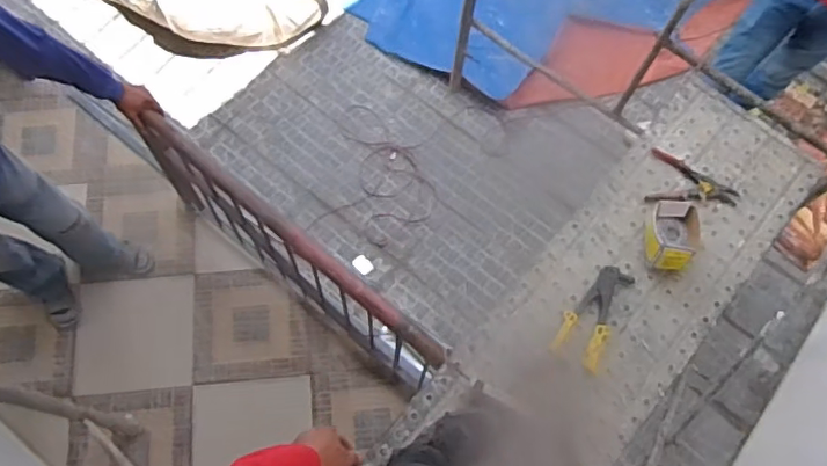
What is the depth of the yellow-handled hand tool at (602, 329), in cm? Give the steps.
Edges: (629, 275), (588, 370)
Actual size across the line of sight ≈ 23.8 cm
Apparent size = √((629 - 588)² + (370 - 275)²) = 103 px
Focal length ≈ 670 px
Depth = focal length · actual size / apparent size = 670 · 23.8 / 103 = 154.8 cm
